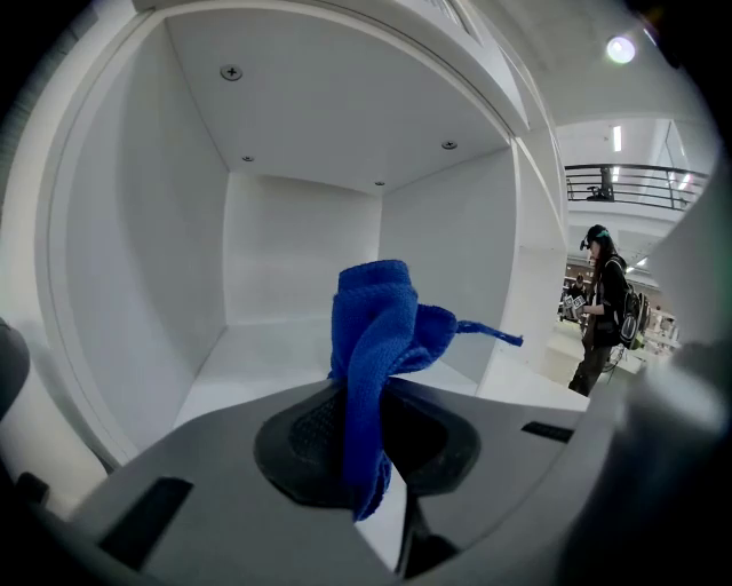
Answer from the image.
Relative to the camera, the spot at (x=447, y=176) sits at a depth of 0.17 m.
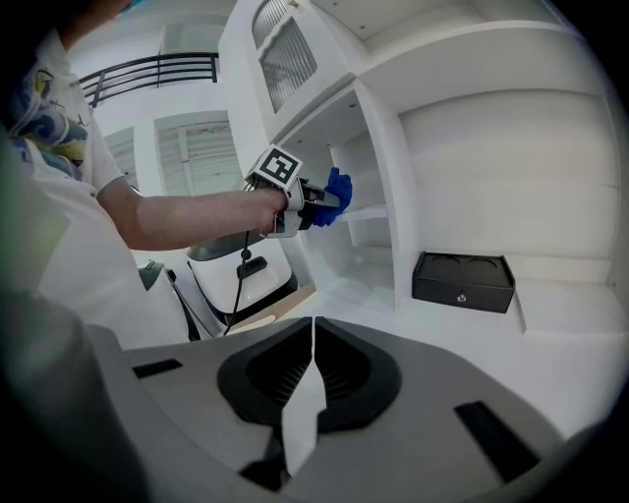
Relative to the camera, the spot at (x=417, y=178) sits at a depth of 0.35 m.
